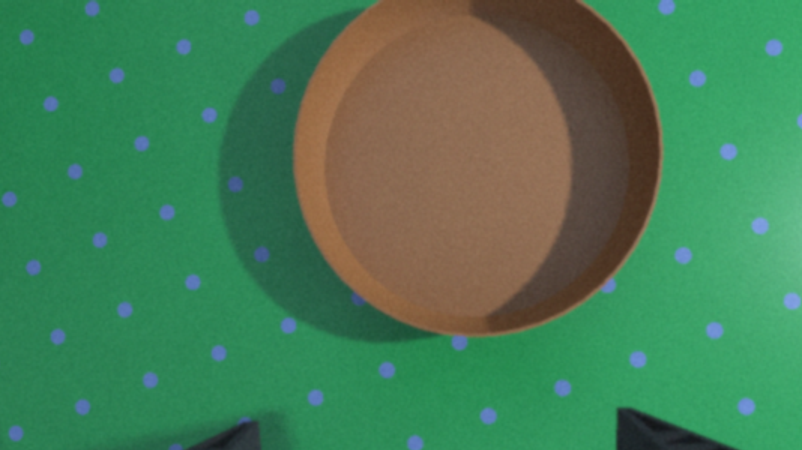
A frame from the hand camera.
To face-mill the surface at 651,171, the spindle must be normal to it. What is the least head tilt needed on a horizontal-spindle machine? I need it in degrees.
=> 8
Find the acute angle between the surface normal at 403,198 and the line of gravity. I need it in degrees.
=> 0
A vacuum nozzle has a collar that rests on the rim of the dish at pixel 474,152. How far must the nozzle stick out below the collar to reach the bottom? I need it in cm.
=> 1.8
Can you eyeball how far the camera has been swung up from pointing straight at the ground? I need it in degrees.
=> 11
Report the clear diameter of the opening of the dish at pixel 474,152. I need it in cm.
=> 12.3
